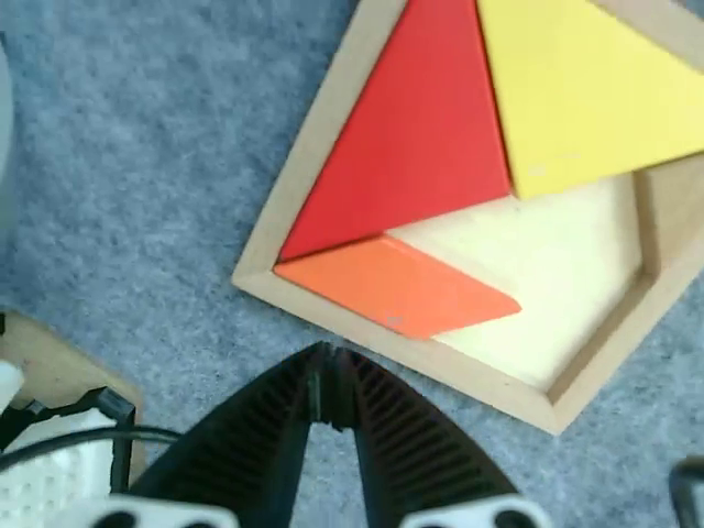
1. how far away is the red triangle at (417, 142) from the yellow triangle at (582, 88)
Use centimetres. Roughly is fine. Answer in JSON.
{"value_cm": 4}
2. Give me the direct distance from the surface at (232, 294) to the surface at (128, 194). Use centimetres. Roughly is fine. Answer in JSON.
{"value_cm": 4}
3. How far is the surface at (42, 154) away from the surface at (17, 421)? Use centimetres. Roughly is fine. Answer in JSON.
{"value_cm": 9}
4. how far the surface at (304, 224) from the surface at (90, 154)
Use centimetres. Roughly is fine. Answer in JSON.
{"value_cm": 6}
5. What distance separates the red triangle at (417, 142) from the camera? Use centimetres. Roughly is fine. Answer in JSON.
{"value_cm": 13}
